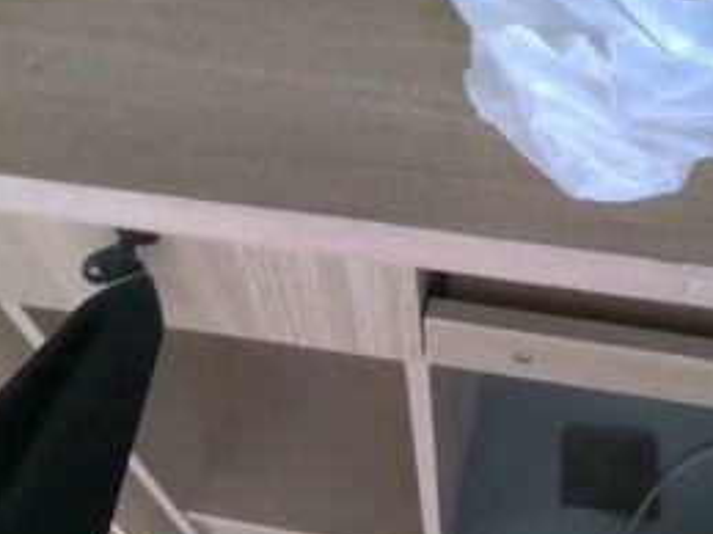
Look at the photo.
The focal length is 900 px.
How far is the spot at 596,513 from where the picture was taken? A rough figure will do. 1.02 metres
Under 0.29 metres from the camera, the spot at 584,232? Answer yes or no. no
Which of the two, the spot at 224,141 or the spot at 240,513, is further from the camera? the spot at 240,513
nearer the camera? the spot at 205,205 or the spot at 276,375 the spot at 205,205
Roughly how far is the spot at 584,232 from the spot at 240,513 in the actual scene? A rough figure will do. 0.65 metres
